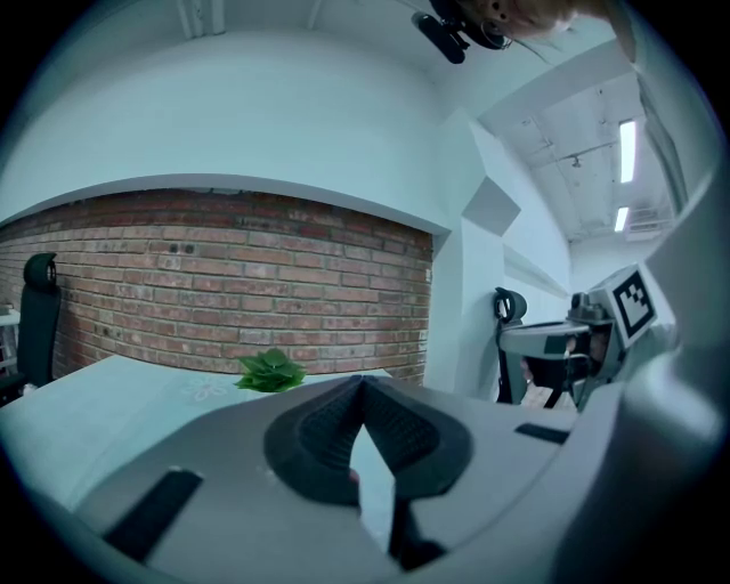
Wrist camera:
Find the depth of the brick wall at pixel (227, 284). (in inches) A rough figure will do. 20 in.
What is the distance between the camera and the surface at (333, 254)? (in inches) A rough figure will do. 26 in.
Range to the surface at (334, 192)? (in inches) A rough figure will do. 20 in.
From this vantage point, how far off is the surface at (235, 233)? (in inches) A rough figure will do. 20 in.
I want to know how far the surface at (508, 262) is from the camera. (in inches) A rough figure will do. 46 in.
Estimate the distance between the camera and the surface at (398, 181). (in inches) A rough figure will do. 24 in.
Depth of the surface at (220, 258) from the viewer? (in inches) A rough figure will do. 19 in.
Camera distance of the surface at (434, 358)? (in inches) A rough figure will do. 31 in.
